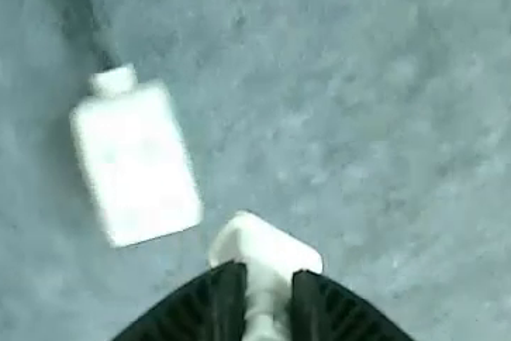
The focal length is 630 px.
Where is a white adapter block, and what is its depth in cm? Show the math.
Location: (131, 150)
Opposite edges: (106, 73), (159, 236)
Span in pixels = √((159 − 106)² + (236 − 73)²) = 171 px
Real span ≈ 5.6 cm
Distance from the camera = focal length × real span / span in pixels = 630 × 5.6 / 171 = 20.6 cm
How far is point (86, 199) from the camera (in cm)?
22.6
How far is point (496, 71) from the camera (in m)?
0.225
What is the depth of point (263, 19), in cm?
21.2
